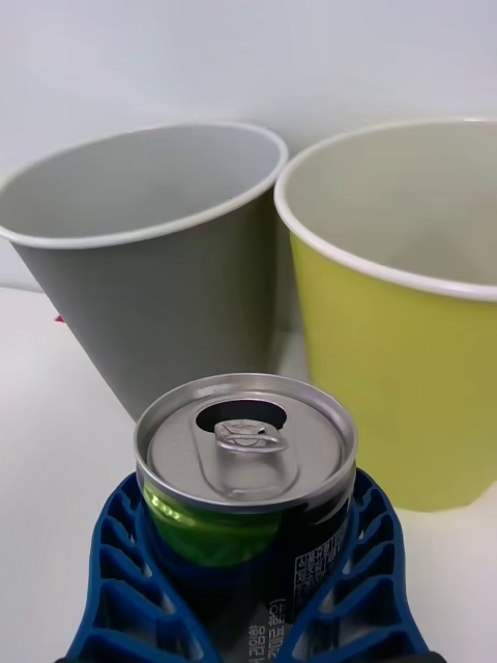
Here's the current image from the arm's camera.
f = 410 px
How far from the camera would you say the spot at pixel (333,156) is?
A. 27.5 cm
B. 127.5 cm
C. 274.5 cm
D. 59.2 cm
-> A
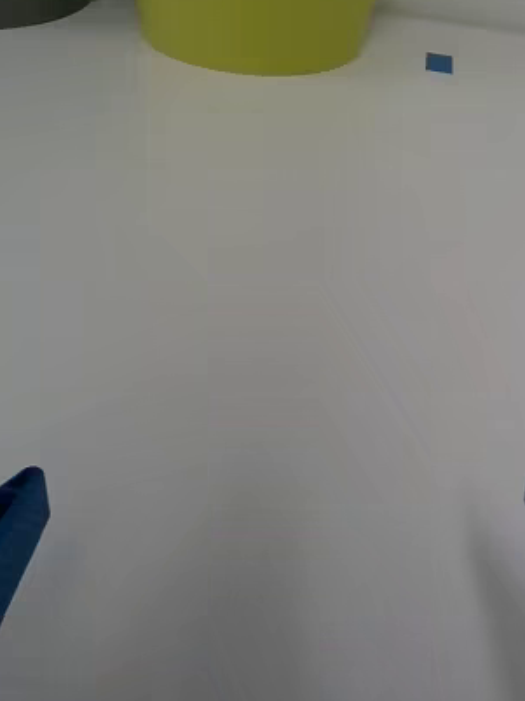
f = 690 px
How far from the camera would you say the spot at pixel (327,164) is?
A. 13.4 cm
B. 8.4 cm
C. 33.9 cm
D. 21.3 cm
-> C
